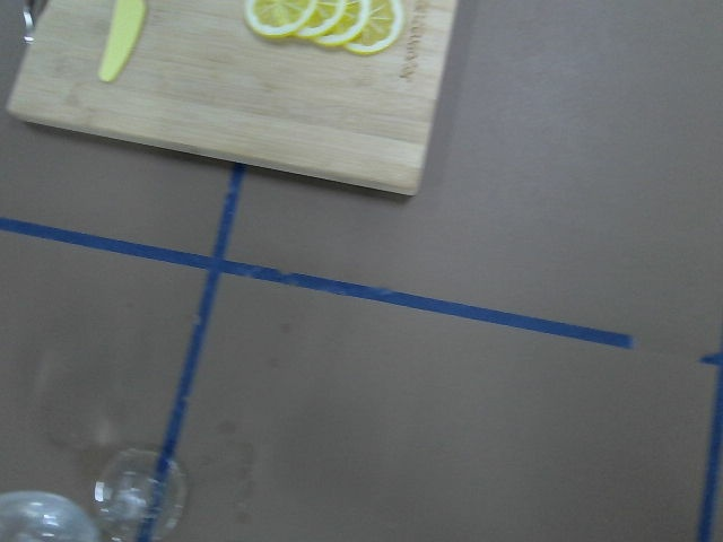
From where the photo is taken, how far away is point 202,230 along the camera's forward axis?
0.412m

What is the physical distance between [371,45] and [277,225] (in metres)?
0.160

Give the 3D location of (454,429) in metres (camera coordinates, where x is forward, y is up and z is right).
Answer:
(0.388, -0.119, 0.068)

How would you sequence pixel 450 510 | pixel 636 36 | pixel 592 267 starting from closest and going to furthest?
pixel 450 510, pixel 592 267, pixel 636 36

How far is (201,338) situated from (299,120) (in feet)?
0.606

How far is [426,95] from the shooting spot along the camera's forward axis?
410mm

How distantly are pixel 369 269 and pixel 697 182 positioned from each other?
270mm

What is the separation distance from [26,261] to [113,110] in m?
0.137

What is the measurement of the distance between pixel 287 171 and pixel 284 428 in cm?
19.8

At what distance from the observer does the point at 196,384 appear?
39.4cm

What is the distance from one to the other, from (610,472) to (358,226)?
26.2cm

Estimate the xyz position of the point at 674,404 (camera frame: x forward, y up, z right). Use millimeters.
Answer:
(390, -102, 234)

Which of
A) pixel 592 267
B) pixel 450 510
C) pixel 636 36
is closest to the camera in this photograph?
pixel 450 510

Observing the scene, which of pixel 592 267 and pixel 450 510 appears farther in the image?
pixel 592 267

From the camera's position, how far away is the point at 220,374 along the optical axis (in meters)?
0.395

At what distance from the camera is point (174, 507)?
38.0 centimetres

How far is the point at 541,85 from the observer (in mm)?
429

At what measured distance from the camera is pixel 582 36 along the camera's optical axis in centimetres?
43.5

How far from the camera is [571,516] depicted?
14.92 inches

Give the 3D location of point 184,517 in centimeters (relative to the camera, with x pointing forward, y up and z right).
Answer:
(37.9, -18.1, -13.0)

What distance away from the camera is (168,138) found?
1.332 feet

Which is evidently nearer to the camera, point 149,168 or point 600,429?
point 600,429
